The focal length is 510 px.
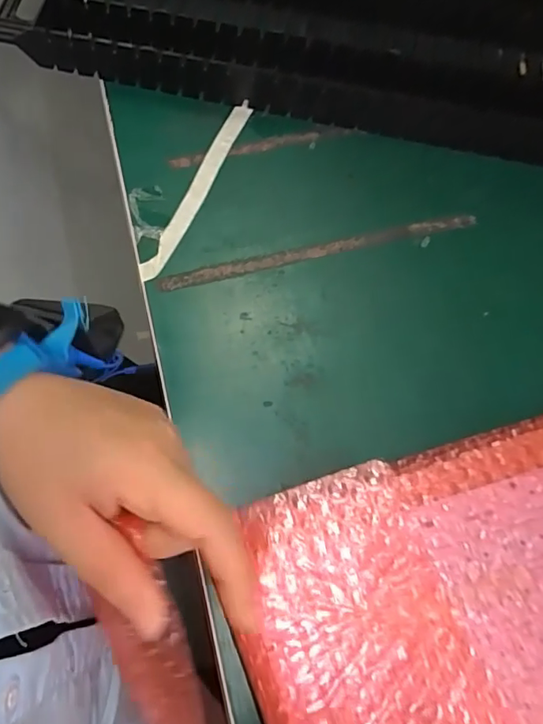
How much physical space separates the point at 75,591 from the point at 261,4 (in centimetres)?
43.0

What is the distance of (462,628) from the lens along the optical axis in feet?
0.86

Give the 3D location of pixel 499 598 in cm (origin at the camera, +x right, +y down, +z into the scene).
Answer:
(9.2, 10.5, 27.3)

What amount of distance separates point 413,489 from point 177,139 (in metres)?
0.26

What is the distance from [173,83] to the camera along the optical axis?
1.110 ft

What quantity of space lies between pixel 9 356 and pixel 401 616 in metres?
0.21

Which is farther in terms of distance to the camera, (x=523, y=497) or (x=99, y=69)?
(x=99, y=69)

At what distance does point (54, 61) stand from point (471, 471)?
36.5 centimetres

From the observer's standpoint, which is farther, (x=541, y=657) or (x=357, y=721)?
(x=541, y=657)

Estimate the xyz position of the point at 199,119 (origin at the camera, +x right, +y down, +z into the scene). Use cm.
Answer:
(-5.7, -16.9, 34.4)

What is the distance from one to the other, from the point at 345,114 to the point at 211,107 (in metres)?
0.09

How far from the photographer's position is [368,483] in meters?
0.27

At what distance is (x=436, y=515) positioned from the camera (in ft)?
0.92

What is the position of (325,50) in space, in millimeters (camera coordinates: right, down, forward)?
(26, -201, 337)

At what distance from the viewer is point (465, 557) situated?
0.28m

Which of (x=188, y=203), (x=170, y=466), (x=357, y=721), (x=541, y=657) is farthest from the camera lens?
(x=188, y=203)

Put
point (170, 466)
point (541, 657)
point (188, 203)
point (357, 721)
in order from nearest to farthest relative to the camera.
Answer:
point (170, 466) → point (357, 721) → point (541, 657) → point (188, 203)

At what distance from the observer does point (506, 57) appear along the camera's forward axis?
416 millimetres

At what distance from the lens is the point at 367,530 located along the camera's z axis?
26.2cm

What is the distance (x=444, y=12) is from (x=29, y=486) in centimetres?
42.1

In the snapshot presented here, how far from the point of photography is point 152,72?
33.0 cm

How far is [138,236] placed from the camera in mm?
312

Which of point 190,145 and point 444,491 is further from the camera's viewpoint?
point 190,145
